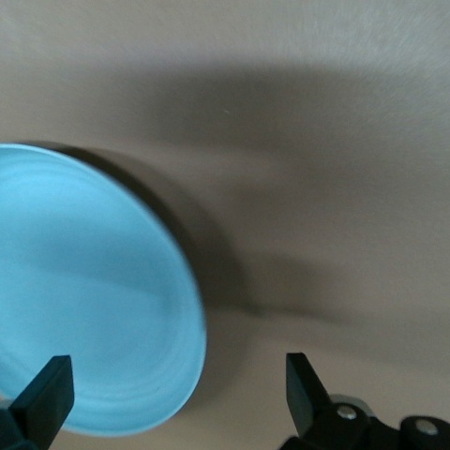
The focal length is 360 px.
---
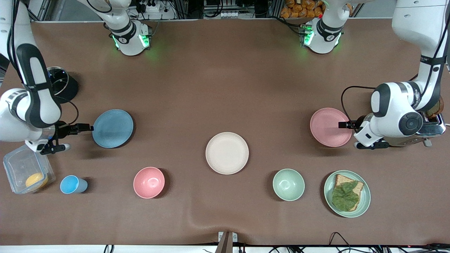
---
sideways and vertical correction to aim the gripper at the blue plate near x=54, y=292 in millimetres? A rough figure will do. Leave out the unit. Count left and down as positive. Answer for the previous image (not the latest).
+90, -6
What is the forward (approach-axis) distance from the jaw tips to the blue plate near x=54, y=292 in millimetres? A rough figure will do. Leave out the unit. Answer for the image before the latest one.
82
